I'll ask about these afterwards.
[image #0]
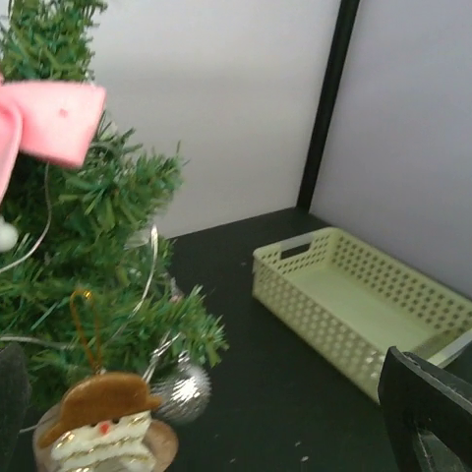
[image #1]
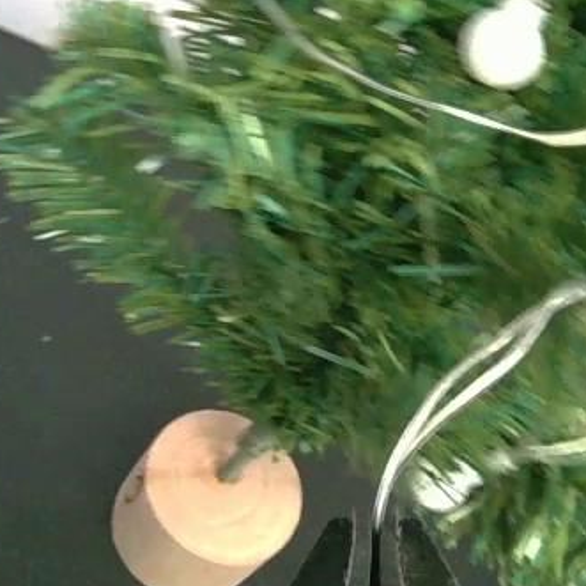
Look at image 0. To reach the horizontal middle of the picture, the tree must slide right.
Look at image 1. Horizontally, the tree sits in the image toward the right.
